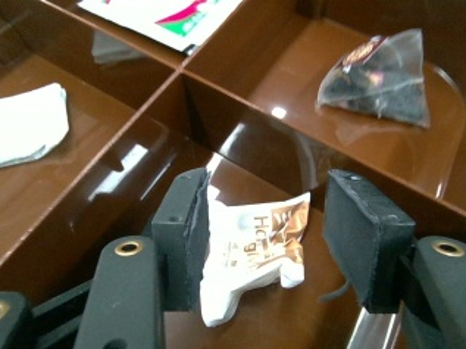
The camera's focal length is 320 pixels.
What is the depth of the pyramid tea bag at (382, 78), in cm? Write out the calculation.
Real span ≈ 4.7 cm
Endpoints: (324, 78), (422, 78)
Apparent span = 422 - 324 = 98 px
Distance from the camera = focal length × real span / apparent span = 320 × 4.7 / 98 = 15.3 cm
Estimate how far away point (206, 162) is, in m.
0.16
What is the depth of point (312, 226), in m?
0.15
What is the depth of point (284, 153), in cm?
12.9
